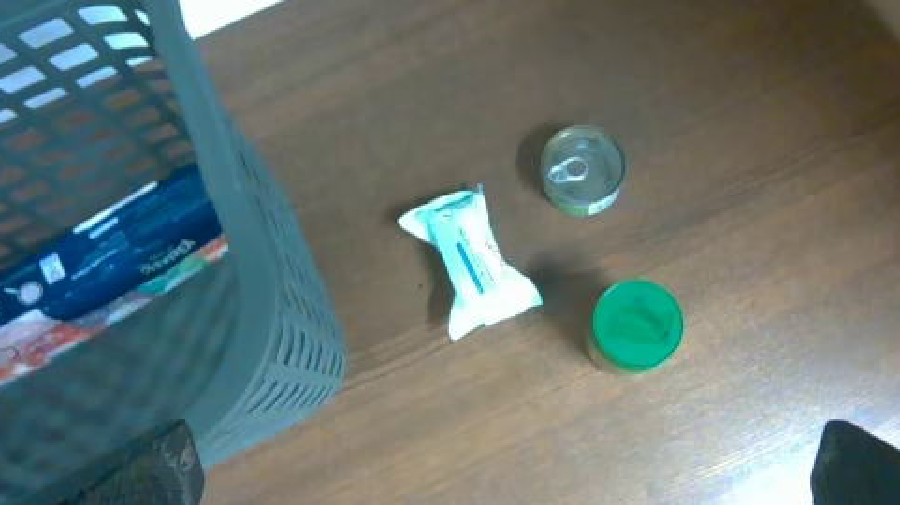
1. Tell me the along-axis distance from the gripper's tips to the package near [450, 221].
0.409 m
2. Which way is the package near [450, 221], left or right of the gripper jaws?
left
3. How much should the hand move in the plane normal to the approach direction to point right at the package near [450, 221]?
left 0.054 m / down 0.139 m
